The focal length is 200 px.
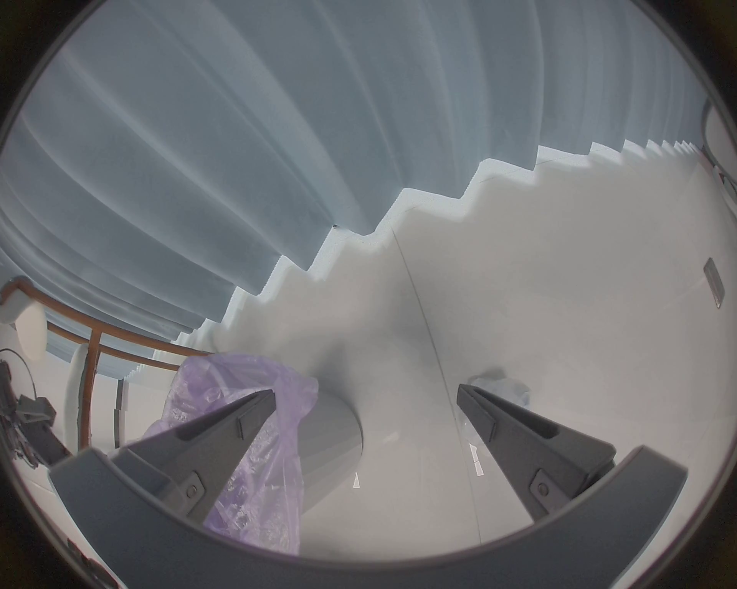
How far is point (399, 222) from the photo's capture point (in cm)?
46.0

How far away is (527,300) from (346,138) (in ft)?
1.292

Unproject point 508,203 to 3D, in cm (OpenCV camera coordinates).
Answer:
(30.7, -19.8, 35.2)

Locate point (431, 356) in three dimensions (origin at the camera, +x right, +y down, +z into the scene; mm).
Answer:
(105, 102, 309)

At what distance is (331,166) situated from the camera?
11.31 inches

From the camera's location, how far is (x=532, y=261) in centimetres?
29.0

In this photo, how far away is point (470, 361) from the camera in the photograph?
279 mm

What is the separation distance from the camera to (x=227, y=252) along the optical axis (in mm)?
414

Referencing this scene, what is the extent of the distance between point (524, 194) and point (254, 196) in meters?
0.553

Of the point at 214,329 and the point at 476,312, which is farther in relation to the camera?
the point at 214,329

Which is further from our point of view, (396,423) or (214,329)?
(214,329)

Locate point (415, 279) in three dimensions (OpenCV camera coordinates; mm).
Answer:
(93, -28, 379)

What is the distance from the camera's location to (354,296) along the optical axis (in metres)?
0.419

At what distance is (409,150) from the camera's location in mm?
331

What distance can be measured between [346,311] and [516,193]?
463 mm

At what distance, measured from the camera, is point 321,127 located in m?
0.231

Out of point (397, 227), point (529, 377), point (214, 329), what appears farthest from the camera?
point (214, 329)

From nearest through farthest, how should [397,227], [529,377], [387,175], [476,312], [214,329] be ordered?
[529,377], [476,312], [387,175], [397,227], [214,329]

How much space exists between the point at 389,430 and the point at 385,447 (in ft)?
0.100

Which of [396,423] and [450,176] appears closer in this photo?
[396,423]

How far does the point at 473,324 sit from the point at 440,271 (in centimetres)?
11.9

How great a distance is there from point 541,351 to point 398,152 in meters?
0.442

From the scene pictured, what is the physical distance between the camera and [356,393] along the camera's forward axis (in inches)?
13.03
